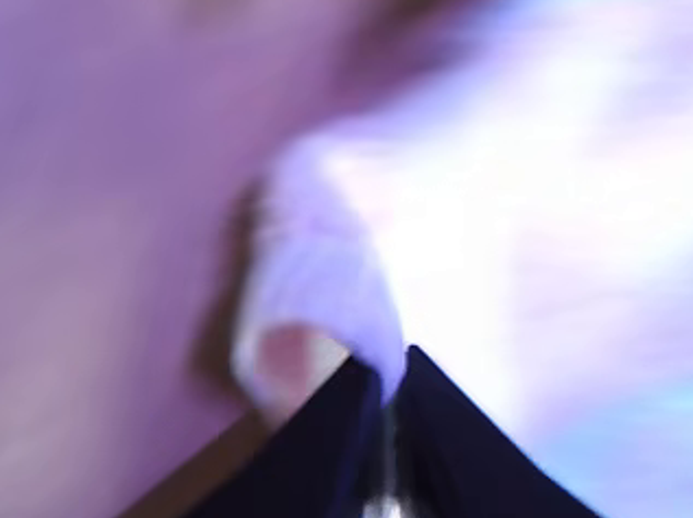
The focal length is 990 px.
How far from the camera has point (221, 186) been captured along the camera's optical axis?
0.512ft

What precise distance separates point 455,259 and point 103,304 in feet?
0.196

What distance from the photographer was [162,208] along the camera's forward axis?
15.1 cm

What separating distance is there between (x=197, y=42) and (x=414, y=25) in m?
0.042

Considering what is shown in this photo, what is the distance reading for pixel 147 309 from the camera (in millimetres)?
150

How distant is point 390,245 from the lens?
0.163 meters

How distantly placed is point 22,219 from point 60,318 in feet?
0.049

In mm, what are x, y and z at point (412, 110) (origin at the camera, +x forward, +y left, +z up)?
(170, -11, 26)

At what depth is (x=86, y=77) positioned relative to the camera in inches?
5.67

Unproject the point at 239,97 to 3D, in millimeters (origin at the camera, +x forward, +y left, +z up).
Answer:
(157, 17, 26)

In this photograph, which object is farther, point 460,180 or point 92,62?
point 460,180

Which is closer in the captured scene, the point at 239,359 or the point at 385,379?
the point at 385,379

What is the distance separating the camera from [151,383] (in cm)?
15.0

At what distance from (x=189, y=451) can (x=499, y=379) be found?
56 mm

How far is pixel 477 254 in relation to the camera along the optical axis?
17.4cm

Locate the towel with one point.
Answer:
[643, 165]

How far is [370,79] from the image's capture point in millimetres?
170

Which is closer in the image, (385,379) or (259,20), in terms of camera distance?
(385,379)
